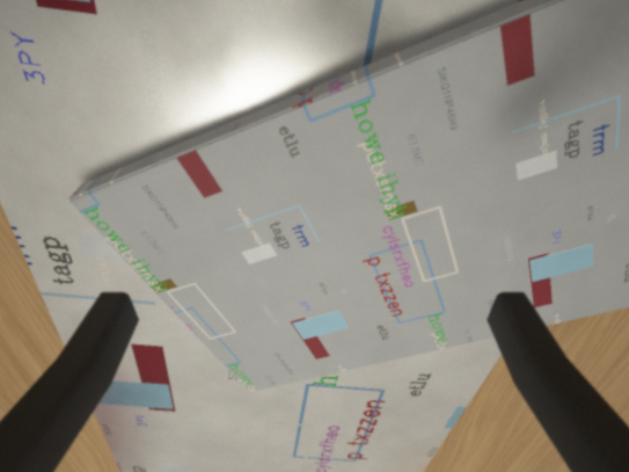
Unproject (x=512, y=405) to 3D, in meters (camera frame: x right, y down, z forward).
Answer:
(0.142, 0.122, 0.292)

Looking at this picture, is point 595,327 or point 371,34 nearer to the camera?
point 371,34

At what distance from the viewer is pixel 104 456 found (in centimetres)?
35.4

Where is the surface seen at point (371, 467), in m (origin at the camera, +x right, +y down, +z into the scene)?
(0.050, 0.204, 0.358)

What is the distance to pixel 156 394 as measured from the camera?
0.946 feet

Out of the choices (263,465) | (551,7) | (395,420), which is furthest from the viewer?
(263,465)

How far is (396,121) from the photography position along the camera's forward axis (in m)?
0.149

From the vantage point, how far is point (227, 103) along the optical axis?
0.519ft

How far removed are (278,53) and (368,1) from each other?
0.035m

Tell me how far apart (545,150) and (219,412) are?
27.0 cm

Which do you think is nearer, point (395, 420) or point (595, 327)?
point (595, 327)

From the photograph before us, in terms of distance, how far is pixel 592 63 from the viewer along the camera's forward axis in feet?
0.443

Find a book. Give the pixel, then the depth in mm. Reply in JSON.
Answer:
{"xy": [425, 188], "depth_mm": 166}

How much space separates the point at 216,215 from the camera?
176mm

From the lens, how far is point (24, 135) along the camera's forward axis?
0.168 metres

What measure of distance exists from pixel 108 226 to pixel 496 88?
16.4 centimetres

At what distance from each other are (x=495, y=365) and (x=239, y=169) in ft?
0.684

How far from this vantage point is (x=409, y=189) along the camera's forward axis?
0.166 m
